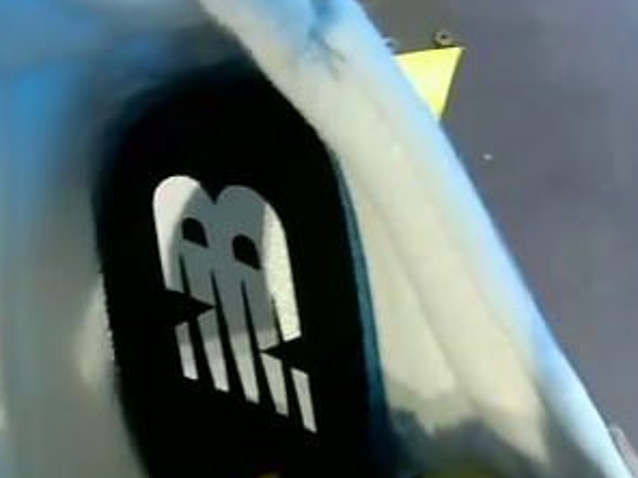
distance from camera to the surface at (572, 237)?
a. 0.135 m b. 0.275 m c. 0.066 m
a.
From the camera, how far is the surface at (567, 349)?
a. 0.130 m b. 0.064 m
a.
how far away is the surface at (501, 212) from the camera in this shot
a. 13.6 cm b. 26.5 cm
a.
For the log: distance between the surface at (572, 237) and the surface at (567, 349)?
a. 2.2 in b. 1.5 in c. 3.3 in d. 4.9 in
b.
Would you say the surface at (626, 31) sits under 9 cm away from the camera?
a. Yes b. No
b.
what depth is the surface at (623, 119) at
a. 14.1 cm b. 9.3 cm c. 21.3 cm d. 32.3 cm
a.
